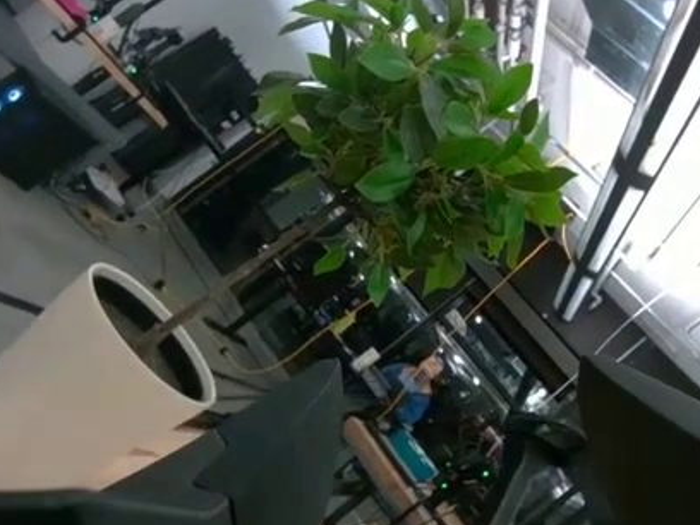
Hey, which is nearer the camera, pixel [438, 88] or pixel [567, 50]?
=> pixel [438, 88]
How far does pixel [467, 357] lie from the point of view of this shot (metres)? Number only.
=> 4.61
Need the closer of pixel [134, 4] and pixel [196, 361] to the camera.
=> pixel [196, 361]
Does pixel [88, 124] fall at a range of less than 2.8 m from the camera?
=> Nope
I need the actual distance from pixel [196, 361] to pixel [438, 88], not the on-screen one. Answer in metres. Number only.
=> 0.30
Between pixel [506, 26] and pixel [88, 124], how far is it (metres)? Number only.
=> 2.66
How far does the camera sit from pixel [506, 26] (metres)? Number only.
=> 3.51
